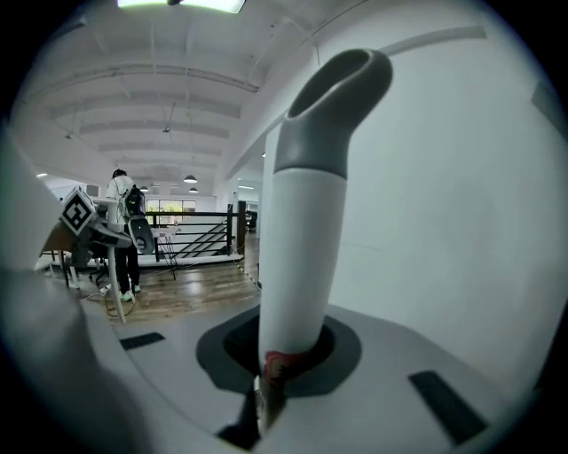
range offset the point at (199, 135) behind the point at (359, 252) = 2.9 meters
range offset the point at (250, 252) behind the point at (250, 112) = 1.5 meters
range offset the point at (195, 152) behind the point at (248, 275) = 2.3 meters
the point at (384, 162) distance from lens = 0.5 meters
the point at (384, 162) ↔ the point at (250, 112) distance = 2.6 meters
